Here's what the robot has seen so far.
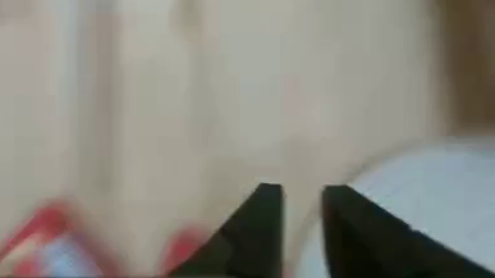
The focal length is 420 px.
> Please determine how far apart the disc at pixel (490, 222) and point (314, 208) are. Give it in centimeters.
Around 10.0 cm.
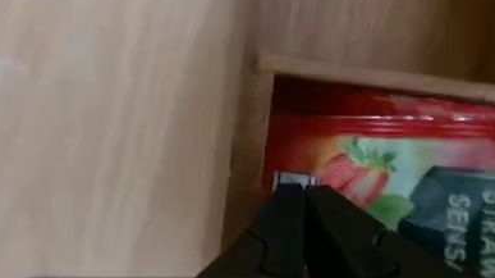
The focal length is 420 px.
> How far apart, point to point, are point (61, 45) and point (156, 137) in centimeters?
Around 4.2 cm.
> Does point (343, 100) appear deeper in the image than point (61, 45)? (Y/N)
N.
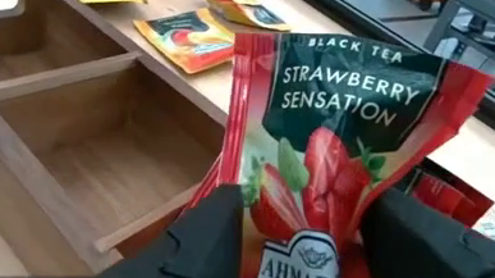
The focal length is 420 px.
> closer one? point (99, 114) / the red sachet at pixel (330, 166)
The red sachet at pixel (330, 166).
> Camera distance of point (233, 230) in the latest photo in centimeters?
Around 8.4 cm.
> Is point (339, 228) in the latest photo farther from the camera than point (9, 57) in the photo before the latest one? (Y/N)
N.
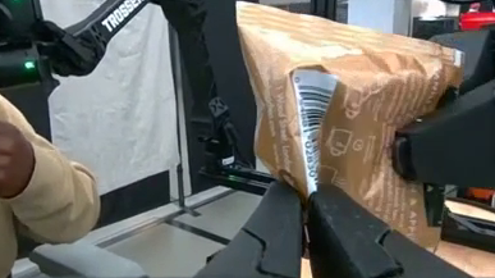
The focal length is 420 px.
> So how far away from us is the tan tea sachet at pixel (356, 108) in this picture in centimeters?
Around 10.2 cm.
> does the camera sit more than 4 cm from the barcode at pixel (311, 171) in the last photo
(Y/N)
Y.
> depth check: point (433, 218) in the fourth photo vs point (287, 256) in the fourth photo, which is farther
Point (433, 218) in the fourth photo.
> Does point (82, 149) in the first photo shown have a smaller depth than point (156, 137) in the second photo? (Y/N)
N.
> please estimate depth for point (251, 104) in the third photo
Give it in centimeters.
Around 9.9 cm.
